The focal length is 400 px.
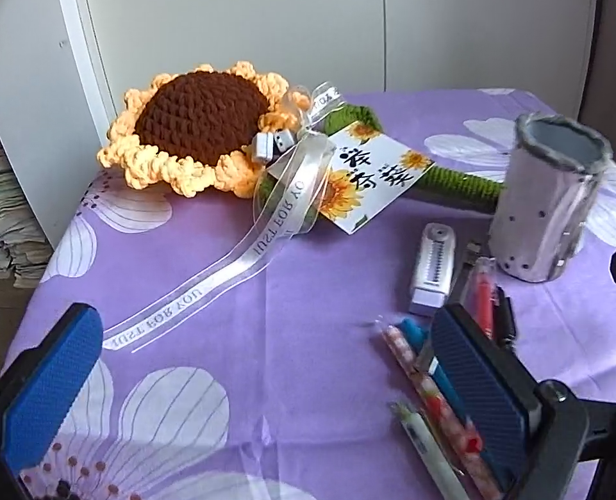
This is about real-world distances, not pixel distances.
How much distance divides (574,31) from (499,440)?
954 mm

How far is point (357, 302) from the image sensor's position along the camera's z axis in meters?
0.254

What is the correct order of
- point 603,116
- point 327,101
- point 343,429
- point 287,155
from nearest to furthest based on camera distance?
point 343,429, point 287,155, point 327,101, point 603,116

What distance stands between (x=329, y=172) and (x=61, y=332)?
22.7 cm

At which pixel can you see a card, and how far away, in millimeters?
[368,177], 307 millimeters

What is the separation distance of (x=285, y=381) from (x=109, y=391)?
0.346 ft

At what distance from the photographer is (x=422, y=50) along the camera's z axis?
659 mm

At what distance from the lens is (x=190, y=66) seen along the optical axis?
0.626m

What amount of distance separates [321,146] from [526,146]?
14.8 cm

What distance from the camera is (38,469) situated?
0.160 metres

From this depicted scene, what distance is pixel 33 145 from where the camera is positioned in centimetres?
61.3

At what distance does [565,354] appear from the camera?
0.681 feet

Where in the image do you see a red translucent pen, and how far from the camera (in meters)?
(481, 288), 0.244 meters

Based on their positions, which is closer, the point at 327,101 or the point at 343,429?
the point at 343,429

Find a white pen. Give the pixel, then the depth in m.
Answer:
(436, 467), 0.165 m

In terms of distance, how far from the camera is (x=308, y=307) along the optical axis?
9.98 inches

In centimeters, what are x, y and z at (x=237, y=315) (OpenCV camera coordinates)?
(-4.5, 4.3, 25.0)

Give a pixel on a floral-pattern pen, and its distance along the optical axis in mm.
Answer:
[405, 355], 214 mm

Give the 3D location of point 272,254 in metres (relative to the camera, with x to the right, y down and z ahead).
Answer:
(-0.026, 0.003, 0.289)

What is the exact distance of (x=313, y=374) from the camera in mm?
218
